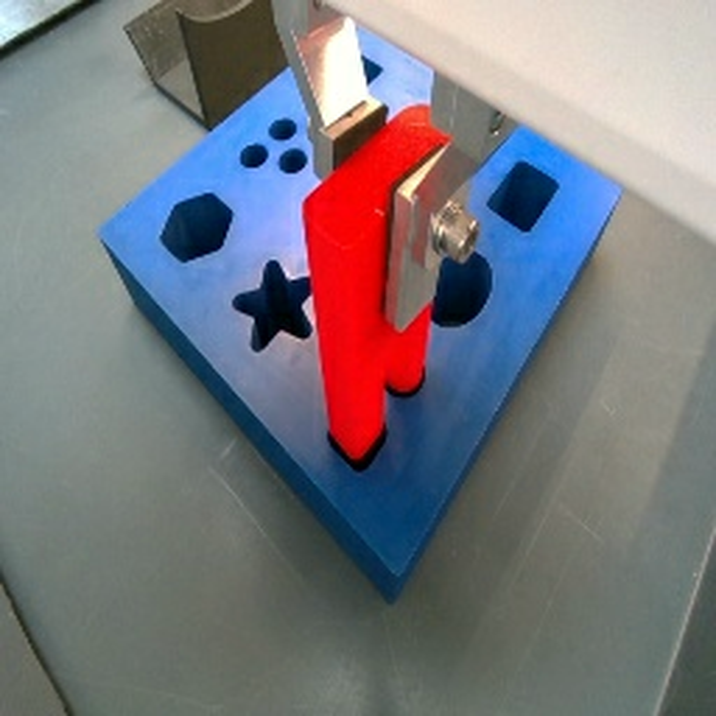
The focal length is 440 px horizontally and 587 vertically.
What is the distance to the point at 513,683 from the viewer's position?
0.668 ft

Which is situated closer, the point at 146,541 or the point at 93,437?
the point at 146,541

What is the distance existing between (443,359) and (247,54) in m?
0.282

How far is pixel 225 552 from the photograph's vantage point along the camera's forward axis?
23.1cm

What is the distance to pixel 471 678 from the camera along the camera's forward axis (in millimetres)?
205

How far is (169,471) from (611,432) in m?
0.257

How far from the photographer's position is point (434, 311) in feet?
0.908

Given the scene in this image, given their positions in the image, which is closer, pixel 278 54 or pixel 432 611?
pixel 432 611

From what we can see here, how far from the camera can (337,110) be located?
0.127 m

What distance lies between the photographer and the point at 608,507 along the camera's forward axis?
0.236 m

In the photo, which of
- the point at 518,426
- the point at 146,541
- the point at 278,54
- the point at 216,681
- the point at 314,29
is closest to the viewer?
the point at 314,29

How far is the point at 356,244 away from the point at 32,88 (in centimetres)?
45.5

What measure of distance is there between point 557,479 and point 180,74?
0.403 meters

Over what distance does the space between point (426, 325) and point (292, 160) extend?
15.9 centimetres

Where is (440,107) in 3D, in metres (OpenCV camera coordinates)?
(0.021, -0.045, 0.102)

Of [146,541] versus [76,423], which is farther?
[76,423]

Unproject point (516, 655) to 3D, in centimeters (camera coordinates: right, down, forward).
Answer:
(8.0, 10.6, 20.8)

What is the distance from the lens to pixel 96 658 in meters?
0.212

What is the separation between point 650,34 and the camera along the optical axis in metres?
0.057

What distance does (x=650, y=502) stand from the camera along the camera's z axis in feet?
0.776

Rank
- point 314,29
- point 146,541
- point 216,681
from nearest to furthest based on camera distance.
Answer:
point 314,29, point 216,681, point 146,541

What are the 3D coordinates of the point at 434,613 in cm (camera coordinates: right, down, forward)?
(4.2, 9.4, 21.7)

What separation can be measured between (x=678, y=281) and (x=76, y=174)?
0.461 meters
